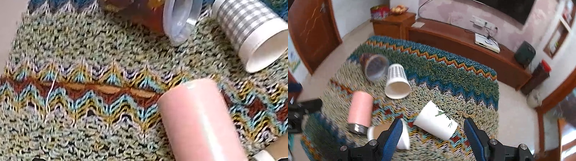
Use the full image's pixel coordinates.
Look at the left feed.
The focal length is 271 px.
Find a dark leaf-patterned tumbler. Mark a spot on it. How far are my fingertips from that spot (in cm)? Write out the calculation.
Where the fingertips would meet: at (159, 155), depth ~ 13.1 cm
Dark leaf-patterned tumbler: at (150, 1), depth ~ 27.0 cm
Forward = object depth - fingertip depth = 27.0 - 13.1 = 13.9 cm
Right of the fingertips ~ -0.9 cm
Down from the fingertips ~ -12.2 cm
Total distance = sqrt(forward**2 + right**2 + down**2) = sqrt(13.9**2 + (-0.9)**2 + (-12.2)**2) = 18.5 cm
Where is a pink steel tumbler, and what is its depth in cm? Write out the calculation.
Pixel: (201, 136)
Edge pixels: (172, 149), (234, 125)
Size in the image = sqrt((234 - 172)**2 + (149 - 125)**2) = 66 px
True size ~ 5.9 cm
Depth = focal length * true size / size in the image = 271 * 5.9 / 66 = 24.2 cm
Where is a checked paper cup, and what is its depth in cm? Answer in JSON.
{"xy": [249, 24], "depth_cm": 25.7}
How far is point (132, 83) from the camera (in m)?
0.304
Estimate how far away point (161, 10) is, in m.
0.266
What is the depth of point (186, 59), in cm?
31.3
